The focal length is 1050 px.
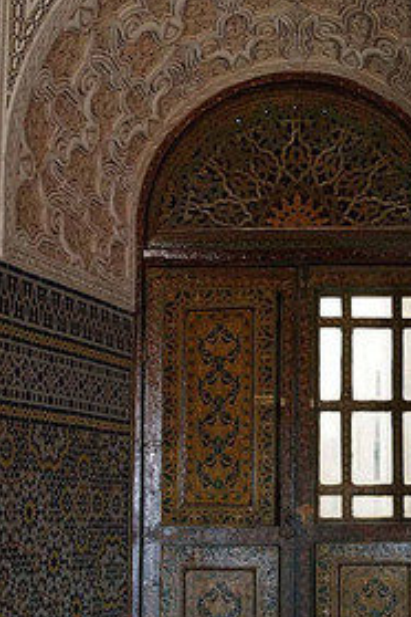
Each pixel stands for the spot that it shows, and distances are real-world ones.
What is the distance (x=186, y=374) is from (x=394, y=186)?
1.14m

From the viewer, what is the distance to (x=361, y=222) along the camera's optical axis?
4286 mm

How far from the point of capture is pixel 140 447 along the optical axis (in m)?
4.20

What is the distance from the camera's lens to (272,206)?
14.2ft

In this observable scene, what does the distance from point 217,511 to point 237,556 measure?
19 centimetres

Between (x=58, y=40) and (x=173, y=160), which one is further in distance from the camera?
(x=173, y=160)

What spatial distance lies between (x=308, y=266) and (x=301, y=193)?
298mm

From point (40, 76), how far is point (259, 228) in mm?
1118

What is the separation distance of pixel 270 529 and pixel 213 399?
58 centimetres

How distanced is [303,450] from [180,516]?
56 centimetres

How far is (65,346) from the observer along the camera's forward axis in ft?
12.2

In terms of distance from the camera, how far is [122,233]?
4226mm

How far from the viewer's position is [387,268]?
4.26 m

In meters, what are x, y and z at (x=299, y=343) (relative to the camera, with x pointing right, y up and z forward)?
(0.38, -0.14, 4.25)

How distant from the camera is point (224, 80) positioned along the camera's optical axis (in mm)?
4311

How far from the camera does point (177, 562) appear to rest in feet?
13.5

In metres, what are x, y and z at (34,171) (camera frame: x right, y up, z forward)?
(-0.57, 0.45, 3.65)

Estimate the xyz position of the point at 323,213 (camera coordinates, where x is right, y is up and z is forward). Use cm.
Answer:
(48, 38, 430)

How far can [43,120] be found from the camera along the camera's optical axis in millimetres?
3701
